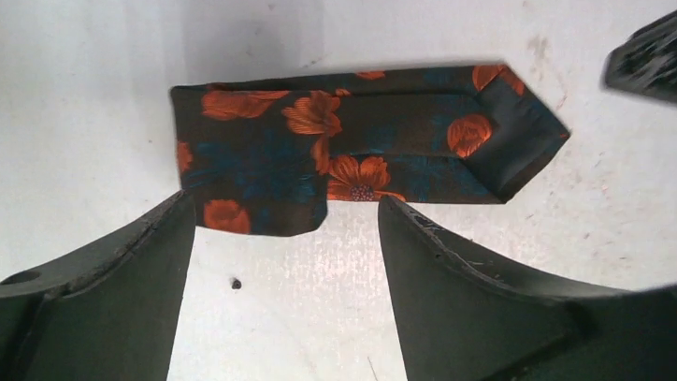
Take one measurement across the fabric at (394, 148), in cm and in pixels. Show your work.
True size ≈ 21.0 cm
Edges: (177, 165), (569, 135)
Size in pixels = √((569 - 177)² + (165 - 135)²) = 393 px
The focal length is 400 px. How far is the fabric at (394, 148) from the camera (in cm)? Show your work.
Distance = focal length · true size / size in pixels = 400 · 21.0 / 393 = 21.4 cm
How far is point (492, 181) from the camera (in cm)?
21.8
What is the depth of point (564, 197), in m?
0.231
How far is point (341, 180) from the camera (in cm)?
23.0
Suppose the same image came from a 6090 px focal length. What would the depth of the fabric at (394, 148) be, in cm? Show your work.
Distance = focal length · true size / size in pixels = 6090 · 21.0 / 393 = 325.4 cm
